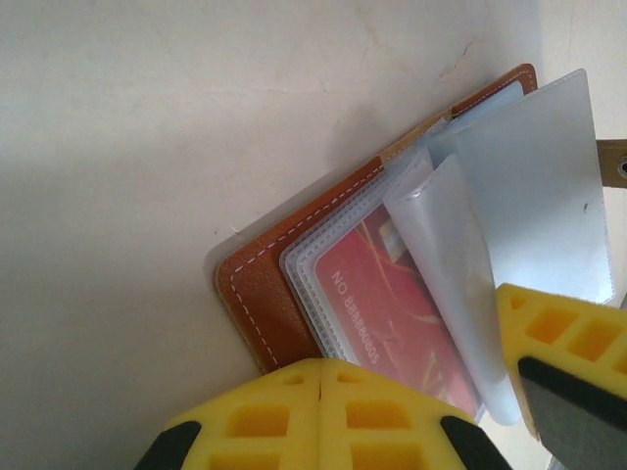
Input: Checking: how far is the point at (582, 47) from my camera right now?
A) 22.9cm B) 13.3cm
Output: A
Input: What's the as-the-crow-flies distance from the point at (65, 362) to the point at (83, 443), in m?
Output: 0.014m
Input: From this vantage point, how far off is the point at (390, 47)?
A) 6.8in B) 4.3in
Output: B
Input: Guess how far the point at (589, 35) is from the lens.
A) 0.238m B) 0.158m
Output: A
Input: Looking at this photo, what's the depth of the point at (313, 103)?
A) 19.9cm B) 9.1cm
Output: B
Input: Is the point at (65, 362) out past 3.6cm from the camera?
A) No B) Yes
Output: B
